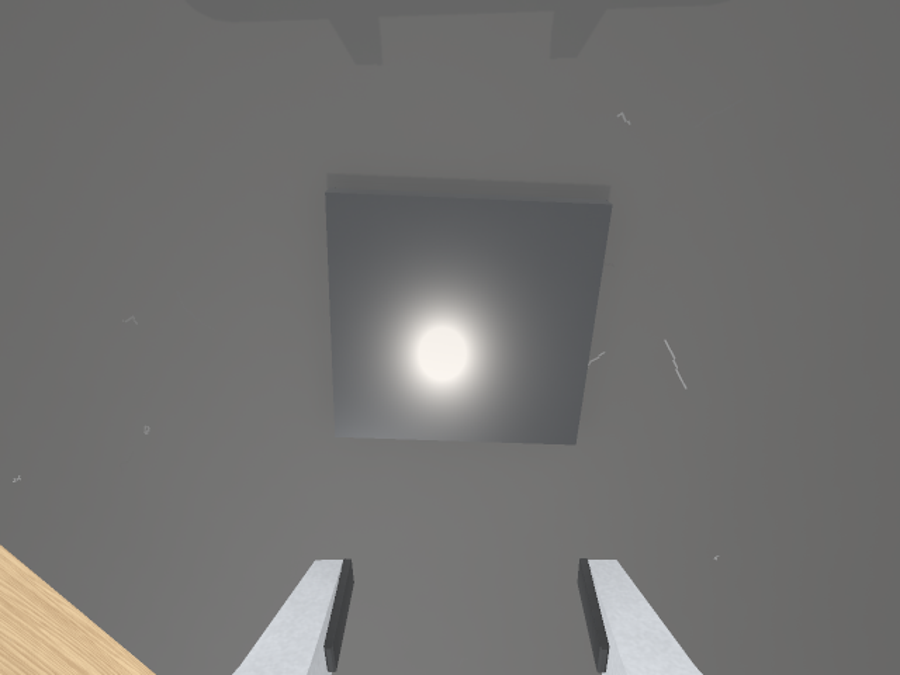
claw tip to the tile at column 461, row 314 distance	128 millimeters
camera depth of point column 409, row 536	286 millimeters
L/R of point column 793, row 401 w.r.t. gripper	right
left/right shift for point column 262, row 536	94 millimeters to the left
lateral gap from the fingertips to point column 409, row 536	24 millimeters to the left
